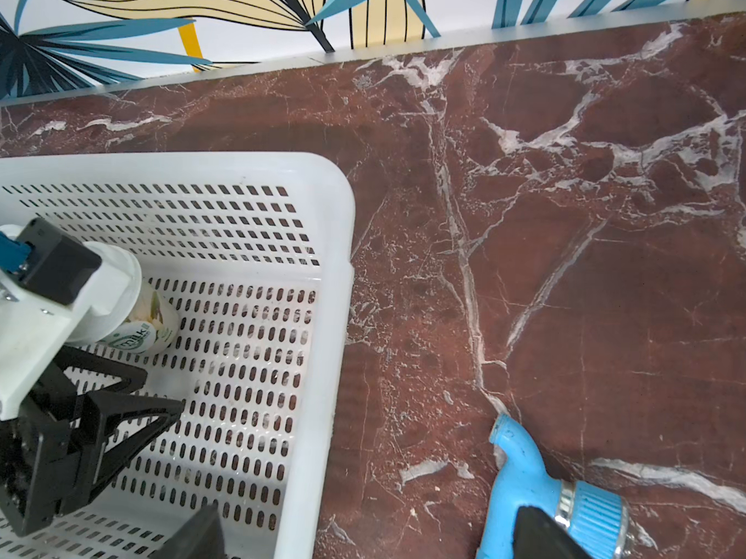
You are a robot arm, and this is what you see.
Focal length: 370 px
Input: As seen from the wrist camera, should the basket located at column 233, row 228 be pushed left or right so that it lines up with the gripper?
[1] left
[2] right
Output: 2
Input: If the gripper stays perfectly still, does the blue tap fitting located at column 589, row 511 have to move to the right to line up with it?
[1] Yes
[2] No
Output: 2
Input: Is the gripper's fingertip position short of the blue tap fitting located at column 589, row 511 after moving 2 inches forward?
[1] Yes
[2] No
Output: 1
